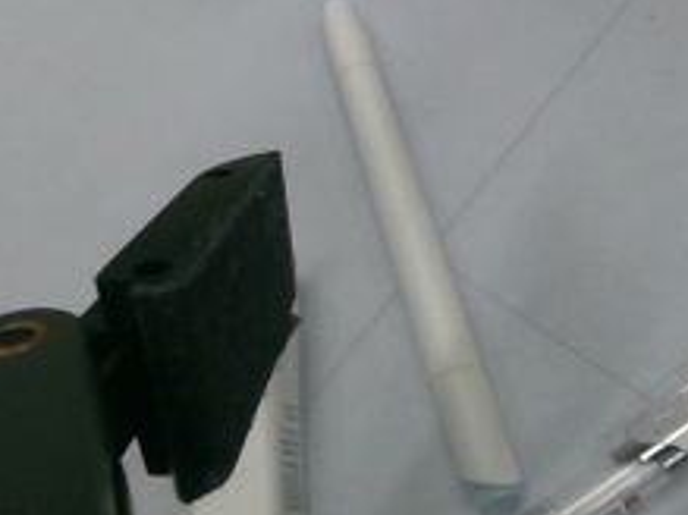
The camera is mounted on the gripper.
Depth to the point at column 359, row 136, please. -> about 18.9 cm
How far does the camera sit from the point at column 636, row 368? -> about 14.9 cm
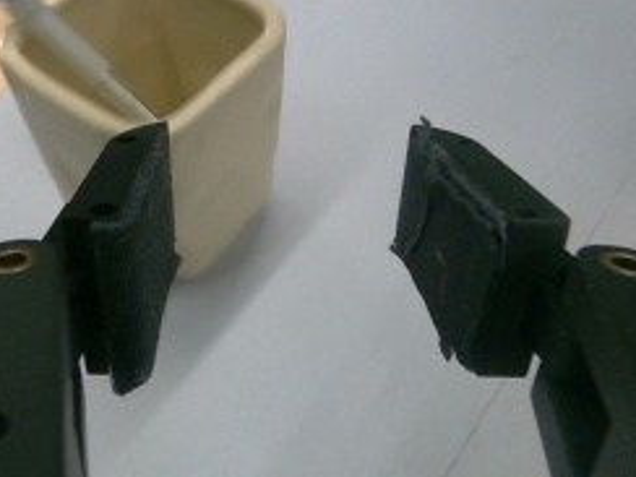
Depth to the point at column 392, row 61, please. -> about 34.9 cm
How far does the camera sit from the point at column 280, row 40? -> about 19.4 cm
